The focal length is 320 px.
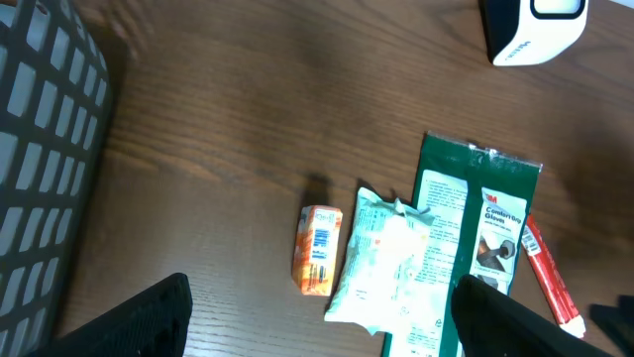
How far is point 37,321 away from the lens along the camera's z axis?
0.225 m

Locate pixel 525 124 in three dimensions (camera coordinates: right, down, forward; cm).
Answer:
(25.5, -6.8, 39.5)

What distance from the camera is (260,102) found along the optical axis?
1.086 ft

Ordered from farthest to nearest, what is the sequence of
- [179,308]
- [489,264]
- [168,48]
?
1. [489,264]
2. [168,48]
3. [179,308]

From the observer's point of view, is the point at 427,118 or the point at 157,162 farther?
the point at 427,118

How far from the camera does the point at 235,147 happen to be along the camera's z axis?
32.0 centimetres

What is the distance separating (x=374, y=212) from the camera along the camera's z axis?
0.315m

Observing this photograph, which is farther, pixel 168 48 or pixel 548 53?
pixel 548 53

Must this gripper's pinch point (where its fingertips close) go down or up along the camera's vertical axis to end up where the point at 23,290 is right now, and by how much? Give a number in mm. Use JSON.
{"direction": "down", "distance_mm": 35}

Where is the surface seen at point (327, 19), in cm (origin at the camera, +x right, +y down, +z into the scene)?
(0.9, -17.9, 35.8)

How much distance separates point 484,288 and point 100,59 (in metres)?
0.294

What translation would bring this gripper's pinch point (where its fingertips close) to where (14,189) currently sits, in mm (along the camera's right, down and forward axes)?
(-161, -28, 73)

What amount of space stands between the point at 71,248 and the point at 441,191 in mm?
354

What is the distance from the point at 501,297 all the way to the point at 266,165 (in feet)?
0.885

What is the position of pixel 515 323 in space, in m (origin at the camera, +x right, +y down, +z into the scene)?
(0.041, 0.030, 0.066)

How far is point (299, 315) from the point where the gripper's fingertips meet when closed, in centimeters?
24.0

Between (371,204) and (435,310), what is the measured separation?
0.127 m

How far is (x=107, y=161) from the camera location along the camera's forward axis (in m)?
0.295

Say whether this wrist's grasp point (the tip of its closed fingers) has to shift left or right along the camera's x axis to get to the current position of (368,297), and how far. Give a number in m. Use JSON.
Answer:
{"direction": "right", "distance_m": 0.047}

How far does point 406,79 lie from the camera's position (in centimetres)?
36.9

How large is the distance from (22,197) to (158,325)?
0.531 ft

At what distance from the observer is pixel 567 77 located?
0.418 metres

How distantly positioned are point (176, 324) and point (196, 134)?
0.837 ft

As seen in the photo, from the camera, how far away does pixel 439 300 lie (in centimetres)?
32.8

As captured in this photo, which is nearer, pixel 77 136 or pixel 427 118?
pixel 77 136

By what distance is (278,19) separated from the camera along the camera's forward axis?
0.347 m

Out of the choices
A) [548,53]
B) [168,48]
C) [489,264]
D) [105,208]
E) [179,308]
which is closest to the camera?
[179,308]
